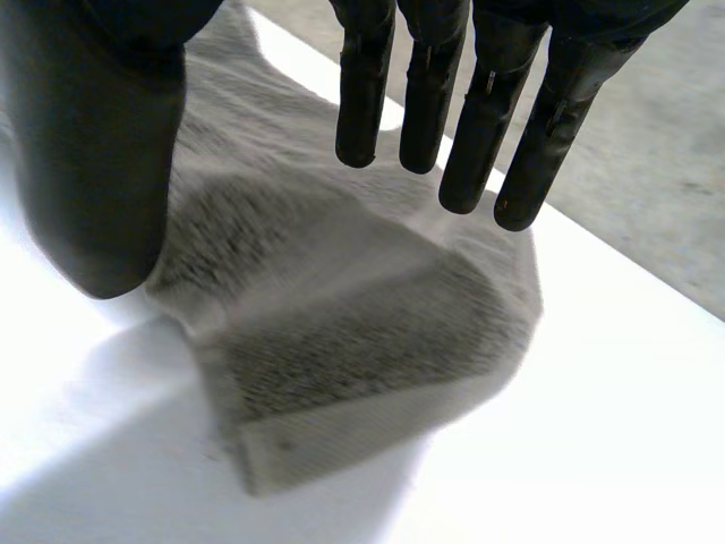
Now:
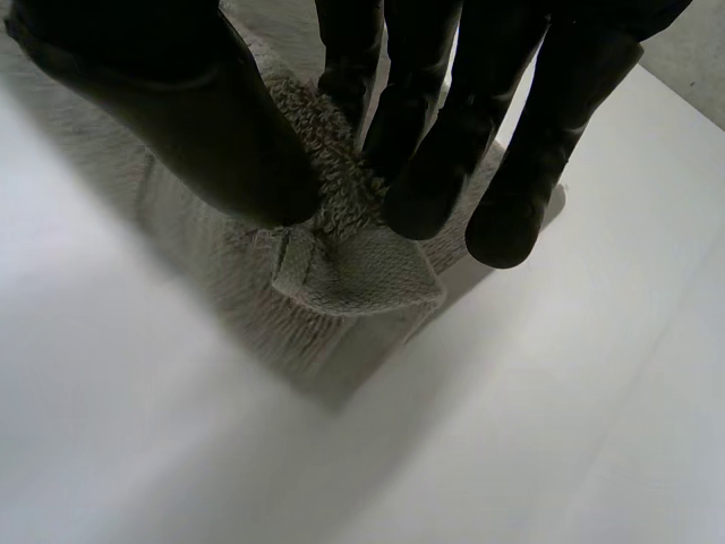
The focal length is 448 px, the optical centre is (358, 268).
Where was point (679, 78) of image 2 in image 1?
[611, 232]
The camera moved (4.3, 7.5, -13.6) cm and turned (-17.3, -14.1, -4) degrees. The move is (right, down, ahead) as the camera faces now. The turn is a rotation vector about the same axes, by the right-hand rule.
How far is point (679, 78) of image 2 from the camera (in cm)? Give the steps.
Match in image 1: (611, 232)
Lens distortion: small
Corrected for the turn = (611, 232) rotated by (17.3, 14.1, 4) degrees = (822, 92)
Disparity in x = 822 - 679 = 143 px
Pixels from centre = 822 - 358 = 464 px
Depth = (focal length × move right - pixels from centre × move ahead) / disparity = (448 × 4.3 - 464 × (-13.6)) / 143 = (1926.4 - (-6310.4)) / 143 = 8236.8 / 143 = 57.6 cm
